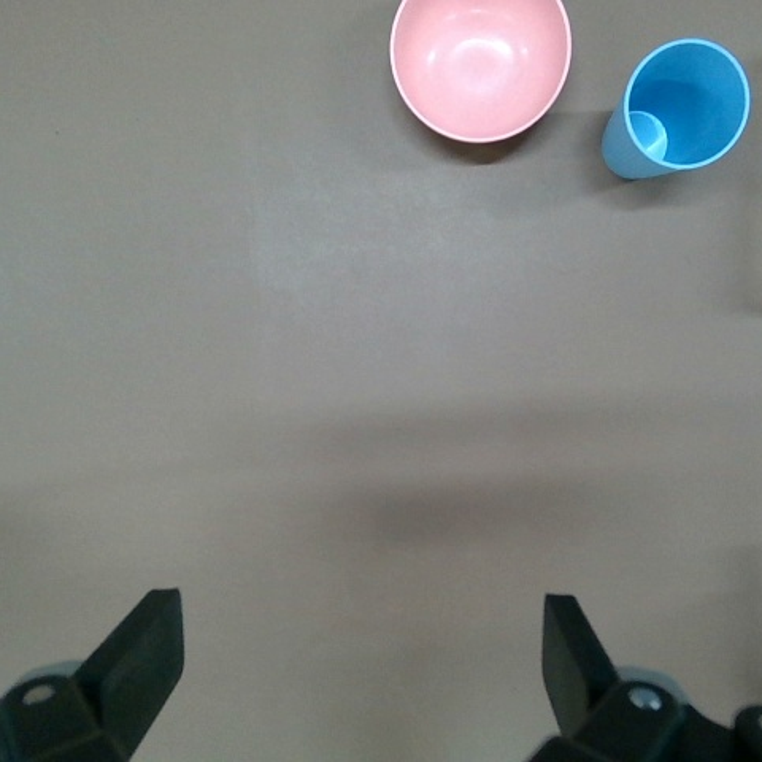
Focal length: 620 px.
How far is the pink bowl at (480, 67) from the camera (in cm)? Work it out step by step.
Real size ≈ 13.0 cm
Opposite edges: (392, 71), (567, 71)
Size in pixels = 567 - 392 = 175 px
Distance from the camera = focal length × real size / size in pixels = 620 × 13.0 / 175 = 46.1 cm
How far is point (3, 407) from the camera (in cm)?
55.6
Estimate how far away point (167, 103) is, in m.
0.52
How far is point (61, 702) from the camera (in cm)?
10.4
